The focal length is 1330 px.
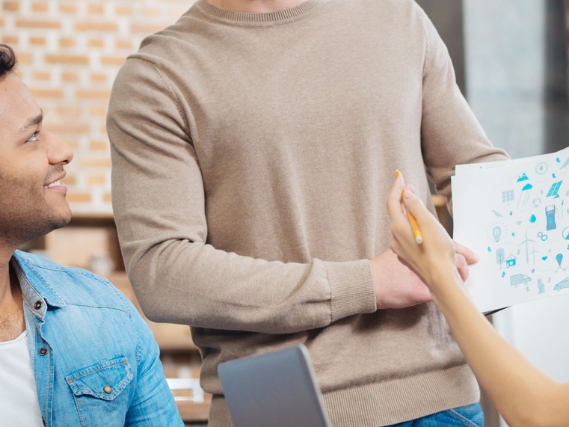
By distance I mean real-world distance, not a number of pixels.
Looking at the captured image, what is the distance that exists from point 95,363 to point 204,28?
542 mm

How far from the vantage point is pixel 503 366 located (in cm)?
143

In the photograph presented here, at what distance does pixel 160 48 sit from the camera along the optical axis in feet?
6.85

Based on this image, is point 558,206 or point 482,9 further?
point 482,9

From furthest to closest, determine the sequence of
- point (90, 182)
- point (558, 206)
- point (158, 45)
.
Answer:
point (90, 182), point (158, 45), point (558, 206)

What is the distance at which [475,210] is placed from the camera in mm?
1833

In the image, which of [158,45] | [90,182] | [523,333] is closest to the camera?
[158,45]

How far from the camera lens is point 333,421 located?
1881 millimetres

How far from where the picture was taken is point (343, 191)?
1.97 metres

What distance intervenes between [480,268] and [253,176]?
38cm

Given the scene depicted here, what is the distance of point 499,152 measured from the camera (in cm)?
208

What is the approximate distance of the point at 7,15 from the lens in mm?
5993

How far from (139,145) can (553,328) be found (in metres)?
3.00

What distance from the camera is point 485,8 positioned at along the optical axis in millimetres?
5302

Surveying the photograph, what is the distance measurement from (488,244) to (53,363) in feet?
2.17

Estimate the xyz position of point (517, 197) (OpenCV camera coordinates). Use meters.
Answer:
(0.32, -0.02, 1.80)

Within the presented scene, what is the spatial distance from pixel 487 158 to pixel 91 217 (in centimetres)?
390

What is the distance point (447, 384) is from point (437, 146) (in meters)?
0.39

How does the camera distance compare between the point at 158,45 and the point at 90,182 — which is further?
the point at 90,182

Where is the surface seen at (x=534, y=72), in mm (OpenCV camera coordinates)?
(1018, -576, 5347)

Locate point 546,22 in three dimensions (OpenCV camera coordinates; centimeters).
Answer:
(108, -79, 539)

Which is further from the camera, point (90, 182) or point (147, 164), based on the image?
point (90, 182)

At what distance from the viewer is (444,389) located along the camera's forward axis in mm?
1928
